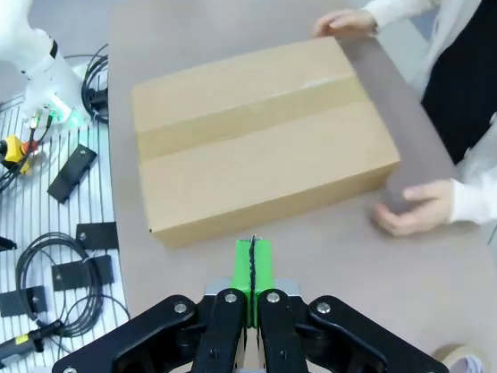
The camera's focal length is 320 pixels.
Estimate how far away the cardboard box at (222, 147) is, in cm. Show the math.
Real span ≈ 34.1 cm
Edge pixels: (140, 169), (374, 108)
Apparent span = sqrt((374 - 140)^2 + (169 - 108)^2) = 242 px
Distance = focal length * real span / apparent span = 320 * 34.1 / 242 = 45.1 cm
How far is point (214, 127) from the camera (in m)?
0.446
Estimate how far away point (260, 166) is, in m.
0.414
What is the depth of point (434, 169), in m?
0.495
